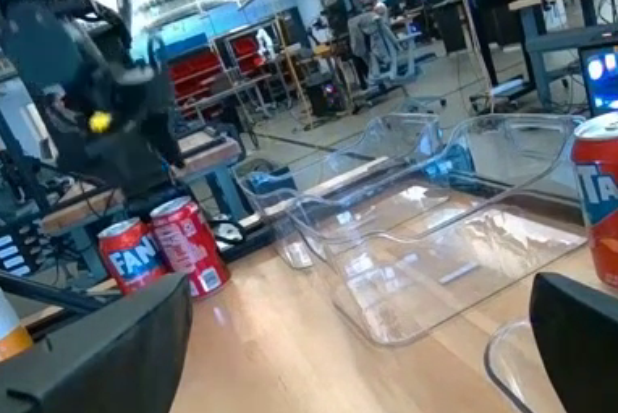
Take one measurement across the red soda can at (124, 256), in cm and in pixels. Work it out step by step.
True size ≈ 6.5 cm
Endpoints: (105, 265), (154, 244)
Size in the image = √((154 - 105)² + (265 - 244)²) = 53 px
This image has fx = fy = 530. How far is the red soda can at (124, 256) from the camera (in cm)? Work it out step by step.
Depth = focal length · true size / size in the image = 530 · 6.5 / 53 = 65.0 cm
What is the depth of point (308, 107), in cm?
506.0
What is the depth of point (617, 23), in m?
3.171
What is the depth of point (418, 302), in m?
0.485
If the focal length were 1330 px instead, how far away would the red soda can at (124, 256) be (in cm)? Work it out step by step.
Depth = focal length · true size / size in the image = 1330 · 6.5 / 53 = 163.1 cm
